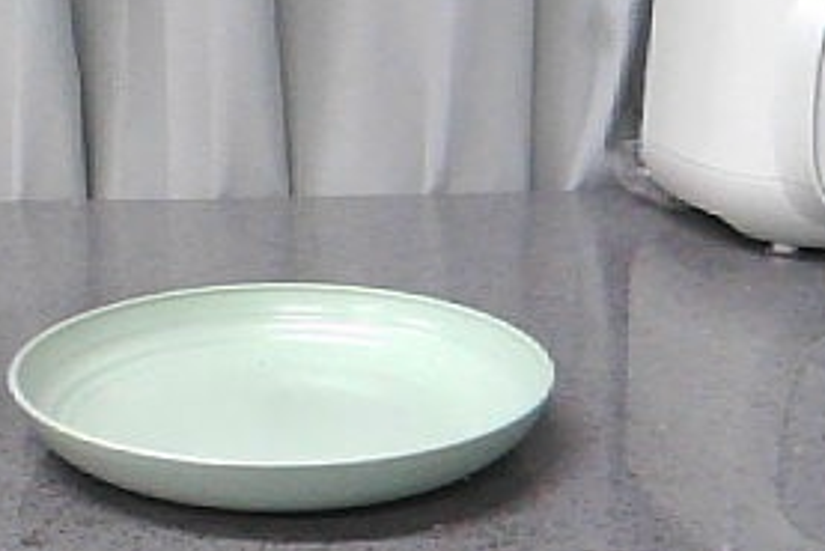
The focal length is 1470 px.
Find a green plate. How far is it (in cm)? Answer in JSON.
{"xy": [245, 394], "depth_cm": 57.1}
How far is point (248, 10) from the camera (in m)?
0.90
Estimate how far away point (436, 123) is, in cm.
93.1
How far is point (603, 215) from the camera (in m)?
0.87
